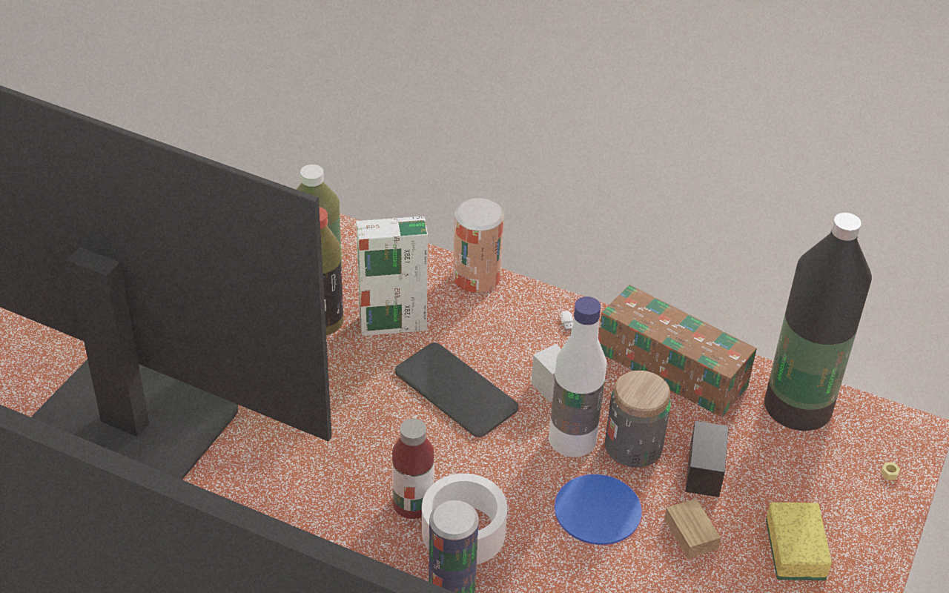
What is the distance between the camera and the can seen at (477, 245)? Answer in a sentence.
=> From the lens, the can seen at (477, 245) is about 1.97 meters away.
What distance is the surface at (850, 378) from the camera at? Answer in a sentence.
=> In camera coordinates, the surface at (850, 378) has a depth of 2.80 meters.
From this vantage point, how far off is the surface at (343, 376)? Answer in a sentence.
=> Relative to the camera, the surface at (343, 376) sits at a depth of 1.91 meters.
